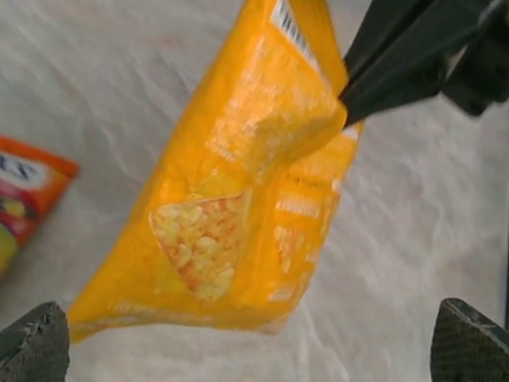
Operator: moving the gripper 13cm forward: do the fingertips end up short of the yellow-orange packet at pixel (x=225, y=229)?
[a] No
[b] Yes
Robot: [a] No
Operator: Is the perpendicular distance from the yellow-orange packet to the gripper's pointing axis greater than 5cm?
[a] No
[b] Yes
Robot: [a] No
